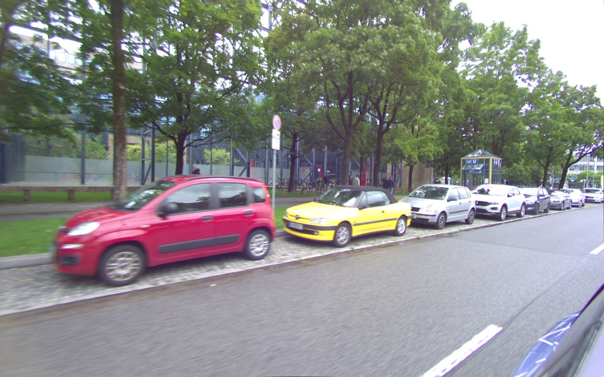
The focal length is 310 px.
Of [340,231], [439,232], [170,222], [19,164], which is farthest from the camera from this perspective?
[19,164]

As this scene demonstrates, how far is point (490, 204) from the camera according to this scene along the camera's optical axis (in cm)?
1346

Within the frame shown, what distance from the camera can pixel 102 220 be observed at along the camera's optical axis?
4.26 m

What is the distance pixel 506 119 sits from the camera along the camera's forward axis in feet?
90.7

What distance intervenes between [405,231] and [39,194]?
1624cm

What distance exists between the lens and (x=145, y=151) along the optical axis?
25.3m

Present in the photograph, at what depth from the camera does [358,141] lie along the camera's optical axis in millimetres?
22319

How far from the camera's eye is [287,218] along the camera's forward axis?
758 cm

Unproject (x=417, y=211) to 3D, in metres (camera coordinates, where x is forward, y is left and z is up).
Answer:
(10.42, -4.00, -0.86)

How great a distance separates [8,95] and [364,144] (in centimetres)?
2071

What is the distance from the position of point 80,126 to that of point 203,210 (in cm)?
1179

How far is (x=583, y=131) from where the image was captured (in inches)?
1087

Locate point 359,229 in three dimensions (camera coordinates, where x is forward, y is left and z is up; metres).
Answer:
(7.64, -1.50, -1.06)

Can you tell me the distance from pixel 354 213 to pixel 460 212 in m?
5.95

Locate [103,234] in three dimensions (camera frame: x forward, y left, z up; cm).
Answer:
(422, 263, -64)

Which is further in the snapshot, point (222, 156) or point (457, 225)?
point (222, 156)

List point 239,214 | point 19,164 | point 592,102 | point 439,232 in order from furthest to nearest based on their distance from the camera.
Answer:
point 592,102, point 19,164, point 439,232, point 239,214

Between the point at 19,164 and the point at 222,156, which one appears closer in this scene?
the point at 19,164

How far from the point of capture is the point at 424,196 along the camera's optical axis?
36.3 ft

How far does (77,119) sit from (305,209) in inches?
465

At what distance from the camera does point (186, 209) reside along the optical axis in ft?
19.3

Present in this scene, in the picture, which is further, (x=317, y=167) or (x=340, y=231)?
(x=317, y=167)

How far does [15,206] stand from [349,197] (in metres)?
11.4
